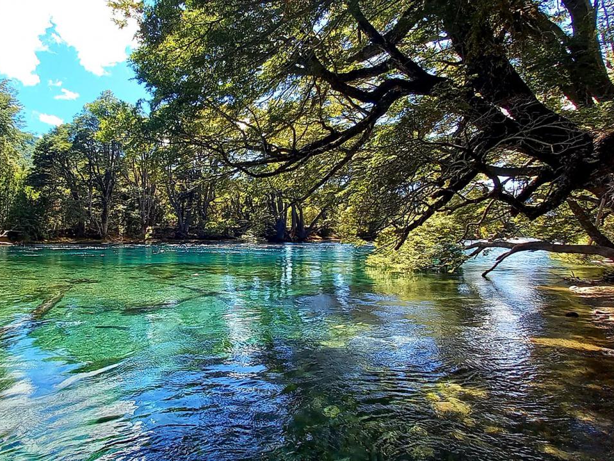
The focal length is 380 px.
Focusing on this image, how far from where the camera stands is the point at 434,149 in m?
5.72

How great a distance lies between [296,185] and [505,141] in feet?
14.4

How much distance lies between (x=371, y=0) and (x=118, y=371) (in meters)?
6.10

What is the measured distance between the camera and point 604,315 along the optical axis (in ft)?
30.7

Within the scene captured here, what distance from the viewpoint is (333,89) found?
6.42 meters

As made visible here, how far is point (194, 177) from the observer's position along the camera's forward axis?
30.5ft

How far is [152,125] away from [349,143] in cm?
419

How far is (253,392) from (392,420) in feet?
4.90

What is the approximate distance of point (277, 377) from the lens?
4.97 meters

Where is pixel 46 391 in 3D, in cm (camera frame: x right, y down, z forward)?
(-304, 189, 396)

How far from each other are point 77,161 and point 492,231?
3800 centimetres

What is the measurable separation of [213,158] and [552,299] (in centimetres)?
970

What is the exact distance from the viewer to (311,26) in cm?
533

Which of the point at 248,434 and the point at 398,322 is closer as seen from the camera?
the point at 248,434

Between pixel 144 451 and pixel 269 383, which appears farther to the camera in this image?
pixel 269 383

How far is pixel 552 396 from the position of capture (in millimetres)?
4795

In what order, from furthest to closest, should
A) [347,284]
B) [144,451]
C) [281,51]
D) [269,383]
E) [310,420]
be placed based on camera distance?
[347,284] > [281,51] > [269,383] > [310,420] > [144,451]

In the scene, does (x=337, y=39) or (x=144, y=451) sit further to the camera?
(x=337, y=39)

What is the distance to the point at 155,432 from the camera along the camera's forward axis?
11.0 feet

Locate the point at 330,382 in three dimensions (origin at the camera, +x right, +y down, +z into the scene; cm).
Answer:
(24, 187, 491)

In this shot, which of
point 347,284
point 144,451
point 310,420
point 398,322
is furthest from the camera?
point 347,284

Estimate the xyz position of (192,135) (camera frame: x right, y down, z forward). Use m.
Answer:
(-2.00, -1.64, 6.37)

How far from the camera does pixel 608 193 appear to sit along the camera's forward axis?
20.2ft
